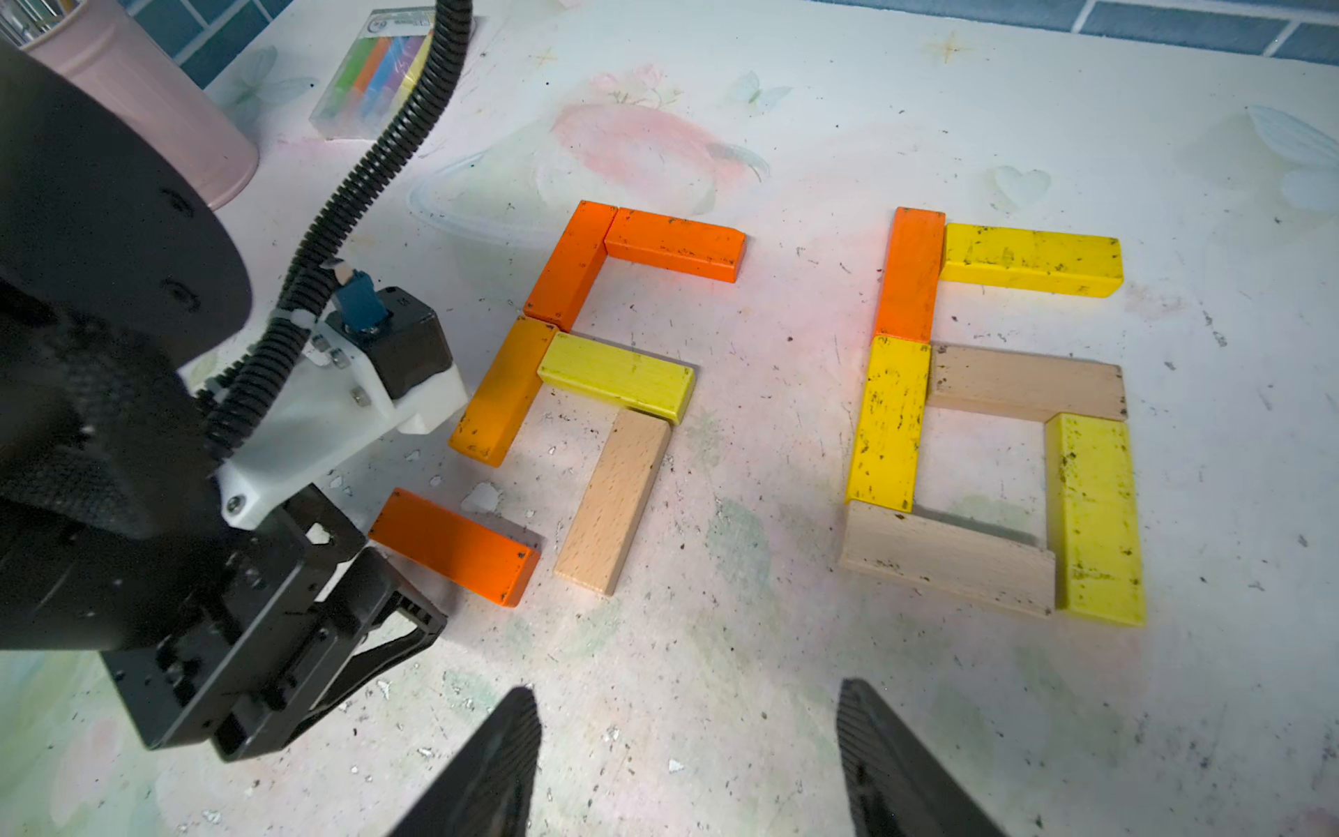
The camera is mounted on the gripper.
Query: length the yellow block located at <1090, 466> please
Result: Approx. 8.9 cm
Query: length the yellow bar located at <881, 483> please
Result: Approx. 8.8 cm
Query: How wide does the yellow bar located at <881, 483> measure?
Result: Approx. 3.0 cm
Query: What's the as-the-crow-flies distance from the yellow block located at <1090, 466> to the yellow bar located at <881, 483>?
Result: Approx. 9.7 cm
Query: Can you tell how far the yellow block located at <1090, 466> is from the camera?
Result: Approx. 22.3 cm
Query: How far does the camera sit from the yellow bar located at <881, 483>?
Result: Approx. 23.2 cm
